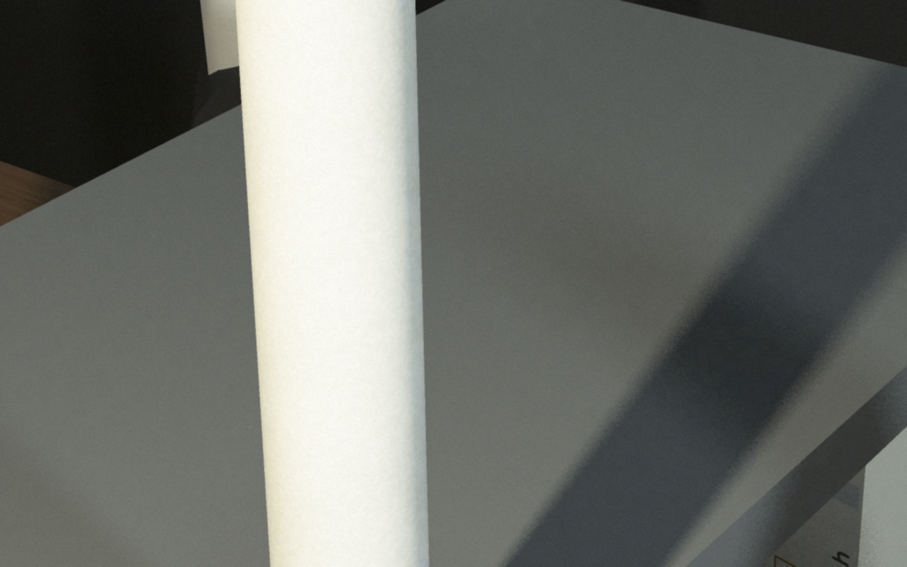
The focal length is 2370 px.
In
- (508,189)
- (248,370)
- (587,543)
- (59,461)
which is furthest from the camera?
(508,189)

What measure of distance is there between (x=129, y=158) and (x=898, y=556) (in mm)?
672

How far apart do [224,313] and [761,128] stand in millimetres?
145

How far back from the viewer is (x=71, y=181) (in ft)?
3.895

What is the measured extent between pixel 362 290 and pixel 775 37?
1.107ft

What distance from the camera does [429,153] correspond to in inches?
21.12

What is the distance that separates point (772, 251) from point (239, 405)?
0.121 metres

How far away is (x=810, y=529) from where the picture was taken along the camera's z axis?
1.782 feet

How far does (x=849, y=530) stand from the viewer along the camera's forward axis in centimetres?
53.3

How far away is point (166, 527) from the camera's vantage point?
40.3 centimetres

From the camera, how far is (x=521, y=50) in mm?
590

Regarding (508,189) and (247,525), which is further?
(508,189)

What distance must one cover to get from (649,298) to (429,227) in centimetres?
5.5

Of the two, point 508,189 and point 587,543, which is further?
point 508,189

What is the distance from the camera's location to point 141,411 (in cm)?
43.7

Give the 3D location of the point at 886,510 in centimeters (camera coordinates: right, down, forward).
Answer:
(9.8, 5.1, 53.5)

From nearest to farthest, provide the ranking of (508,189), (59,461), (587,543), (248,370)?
(587,543)
(59,461)
(248,370)
(508,189)

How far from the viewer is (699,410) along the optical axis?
43.4 centimetres

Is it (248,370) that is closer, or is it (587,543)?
(587,543)

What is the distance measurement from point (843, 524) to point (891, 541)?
0.015 metres

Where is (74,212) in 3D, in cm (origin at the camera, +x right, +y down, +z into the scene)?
(-8.2, -1.5, 51.2)

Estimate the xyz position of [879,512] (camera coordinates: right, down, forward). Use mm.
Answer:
(96, 51, 534)

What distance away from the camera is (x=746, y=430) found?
1.403 ft
